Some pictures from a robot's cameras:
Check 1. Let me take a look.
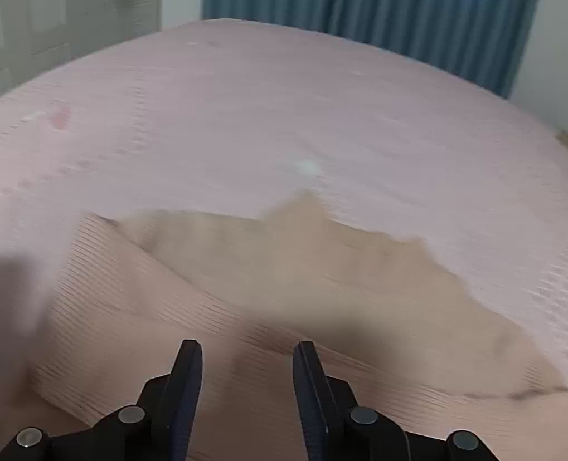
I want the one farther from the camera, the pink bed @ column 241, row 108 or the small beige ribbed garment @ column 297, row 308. pink bed
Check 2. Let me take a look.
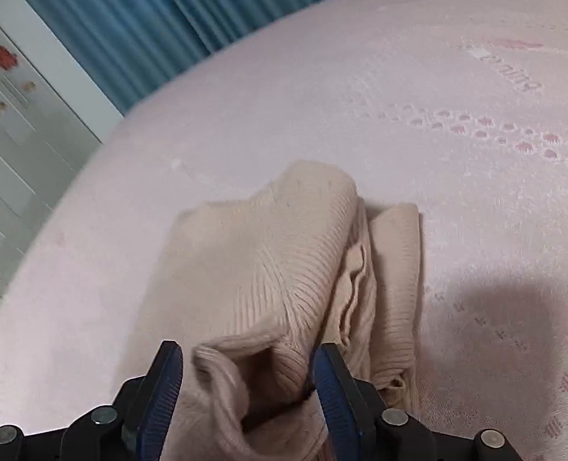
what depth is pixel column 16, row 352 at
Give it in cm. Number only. 44.0
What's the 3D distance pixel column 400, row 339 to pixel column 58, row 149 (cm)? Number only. 247.6
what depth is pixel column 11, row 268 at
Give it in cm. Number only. 138.4
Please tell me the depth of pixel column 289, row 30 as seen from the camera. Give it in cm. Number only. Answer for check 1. 111.9
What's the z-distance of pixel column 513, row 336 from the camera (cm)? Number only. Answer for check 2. 15.9
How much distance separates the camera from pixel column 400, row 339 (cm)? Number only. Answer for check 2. 17.1
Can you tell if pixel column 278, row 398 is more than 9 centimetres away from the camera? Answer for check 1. yes
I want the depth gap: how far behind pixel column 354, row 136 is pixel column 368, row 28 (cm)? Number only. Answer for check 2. 30.0
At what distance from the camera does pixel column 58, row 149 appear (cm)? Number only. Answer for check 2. 195.9
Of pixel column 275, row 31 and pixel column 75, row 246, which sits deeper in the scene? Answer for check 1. pixel column 275, row 31
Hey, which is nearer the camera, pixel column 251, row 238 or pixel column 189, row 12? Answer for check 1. pixel column 251, row 238
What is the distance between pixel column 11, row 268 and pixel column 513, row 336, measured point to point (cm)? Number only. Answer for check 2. 197.8
